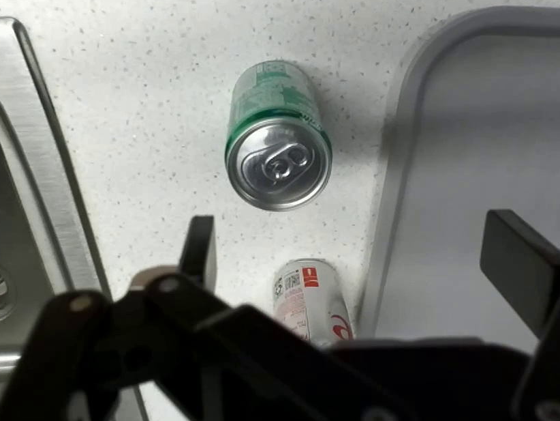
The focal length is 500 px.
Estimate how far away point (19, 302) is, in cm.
61.7
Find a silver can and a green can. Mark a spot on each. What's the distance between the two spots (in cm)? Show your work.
Silver can: at (307, 293), depth ≈ 37.2 cm
Green can: at (280, 152), depth ≈ 25.2 cm
Gap in the image plane ≈ 10.3 cm
Depth gap = 37.2 - 25.2 = 12.0 cm
Total distance = sqrt(gap in the image plane^2 + depth gap^2) = sqrt(10.3^2 + 12.0^2) = 15.8 cm
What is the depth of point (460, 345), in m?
0.093
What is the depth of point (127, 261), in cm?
41.4
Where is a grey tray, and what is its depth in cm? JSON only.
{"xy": [537, 129], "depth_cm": 35.5}
